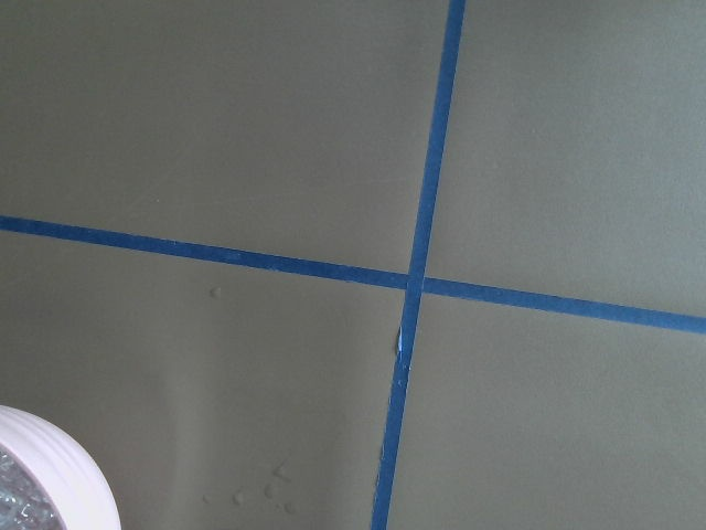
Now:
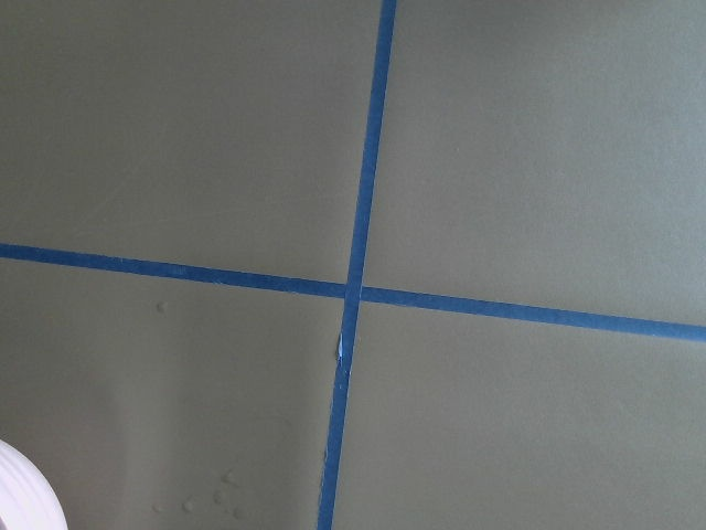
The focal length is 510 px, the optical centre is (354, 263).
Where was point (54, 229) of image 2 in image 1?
[106, 209]
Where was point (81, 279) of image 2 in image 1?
[133, 262]
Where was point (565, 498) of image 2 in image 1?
[638, 510]
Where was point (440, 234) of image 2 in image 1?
[511, 223]
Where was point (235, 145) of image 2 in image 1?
[293, 124]
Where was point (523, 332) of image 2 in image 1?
[599, 332]
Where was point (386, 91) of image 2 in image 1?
[456, 67]
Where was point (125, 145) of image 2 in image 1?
[179, 123]
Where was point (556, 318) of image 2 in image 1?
[636, 317]
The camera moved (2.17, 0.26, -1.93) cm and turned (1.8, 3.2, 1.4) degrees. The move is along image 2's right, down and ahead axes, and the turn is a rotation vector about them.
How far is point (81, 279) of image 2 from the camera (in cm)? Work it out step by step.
Match in image 1: (133, 262)
Lens distortion: small
Corrected for the turn = (133, 262) rotated by (-1.8, -3.2, -1.4) degrees = (98, 284)
Shift in x = 98 − 81 = 17 px
Pixels from centre = 98 − 354 = -256 px
Depth = (focal length × move right − pixels from centre × move ahead) ÷ shift = (510 × 2.17 − (-256) × (-1.93)) ÷ 17 = (1106.7 − 494.08) ÷ 17 = 612.62 ÷ 17 = 36.0 cm
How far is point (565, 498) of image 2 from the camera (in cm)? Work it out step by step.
Match in image 1: (638, 510)
Lens distortion: small
Corrected for the turn = (638, 510) rotated by (-1.8, -3.2, -1.4) degrees = (612, 516)
Shift in x = 612 − 565 = 47 px
Pixels from centre = 612 − 354 = 258 px
Depth = (focal length × move right − pixels from centre × move ahead) ÷ shift = (510 × 2.17 − 258 × (-1.93)) ÷ 47 = (1106.7 − (-497.94)) ÷ 47 = 1604.64 ÷ 47 = 34.1 cm
